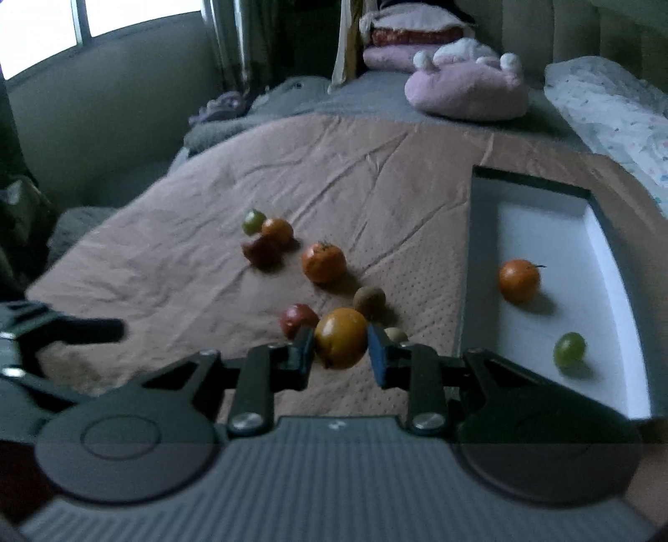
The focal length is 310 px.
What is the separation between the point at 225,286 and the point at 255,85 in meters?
1.414

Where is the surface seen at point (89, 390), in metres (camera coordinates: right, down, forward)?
(-0.210, 0.114, 0.179)

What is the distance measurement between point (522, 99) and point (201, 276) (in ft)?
2.348

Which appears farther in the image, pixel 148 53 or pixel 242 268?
pixel 148 53

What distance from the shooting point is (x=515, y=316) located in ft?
0.747

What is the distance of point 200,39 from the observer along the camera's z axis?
1173 millimetres

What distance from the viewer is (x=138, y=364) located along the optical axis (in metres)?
0.203

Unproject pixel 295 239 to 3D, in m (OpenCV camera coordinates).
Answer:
(-0.047, -0.018, 0.337)

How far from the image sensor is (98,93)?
851 mm

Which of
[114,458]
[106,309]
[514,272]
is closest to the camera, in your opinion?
[114,458]

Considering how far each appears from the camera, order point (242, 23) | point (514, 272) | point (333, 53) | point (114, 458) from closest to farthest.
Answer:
1. point (114, 458)
2. point (514, 272)
3. point (242, 23)
4. point (333, 53)

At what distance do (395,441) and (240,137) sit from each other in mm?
640

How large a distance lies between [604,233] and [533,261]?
10.9cm

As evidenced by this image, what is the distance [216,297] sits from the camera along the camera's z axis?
27.4 cm

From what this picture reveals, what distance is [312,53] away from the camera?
1583 millimetres

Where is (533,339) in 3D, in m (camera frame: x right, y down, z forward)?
(0.158, 0.068, 0.209)

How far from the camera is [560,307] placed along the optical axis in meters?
0.227

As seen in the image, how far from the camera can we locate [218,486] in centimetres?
3.7

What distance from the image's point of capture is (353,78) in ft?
3.972

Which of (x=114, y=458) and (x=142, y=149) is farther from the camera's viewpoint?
(x=142, y=149)

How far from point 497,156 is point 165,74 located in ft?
4.667

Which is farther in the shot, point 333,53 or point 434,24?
point 333,53

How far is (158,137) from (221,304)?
130.3cm
